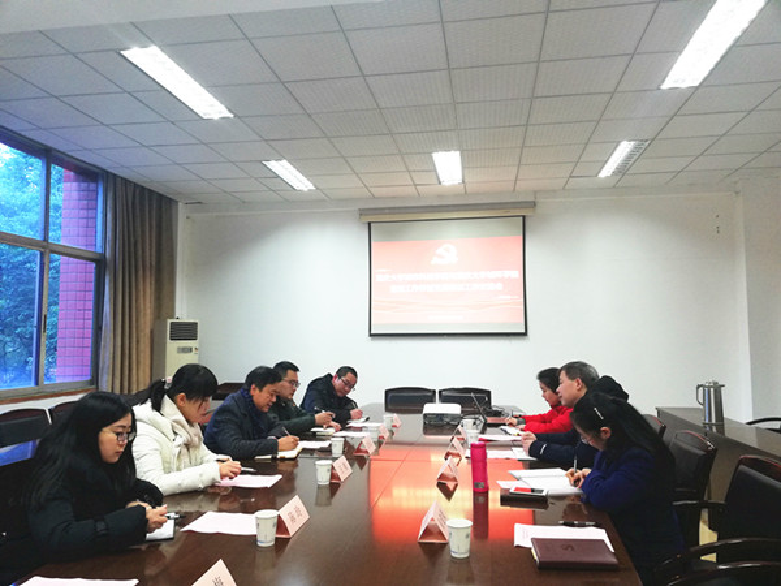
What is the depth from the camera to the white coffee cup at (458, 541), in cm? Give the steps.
Opposite edges: (460, 518), (457, 559)
Actual size across the view ~ 11.4 cm
Size in the image = sqrt((460 - 457)**2 + (559 - 518)**2) = 41 px
Focal length ~ 610 px
Depth = focal length * actual size / size in the image = 610 * 11.4 / 41 = 169.6 cm
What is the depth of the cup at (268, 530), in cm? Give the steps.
Opposite edges: (266, 509), (266, 547)
Actual size across the view ~ 11.7 cm
Size in the image = 547 - 509 = 38 px
Depth = focal length * actual size / size in the image = 610 * 11.7 / 38 = 187.8 cm
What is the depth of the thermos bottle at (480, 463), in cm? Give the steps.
Opposite edges: (477, 441), (481, 493)
Actual size across the view ~ 21.7 cm
Size in the image = sqrt((481 - 477)**2 + (493 - 441)**2) = 52 px
Depth = focal length * actual size / size in the image = 610 * 21.7 / 52 = 254.6 cm
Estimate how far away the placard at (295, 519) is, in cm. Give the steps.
Opposite edges: (276, 535), (306, 507)
Actual size across the view ~ 13.7 cm
Size in the image = sqrt((306 - 276)**2 + (535 - 507)**2) = 41 px
Depth = focal length * actual size / size in the image = 610 * 13.7 / 41 = 203.8 cm
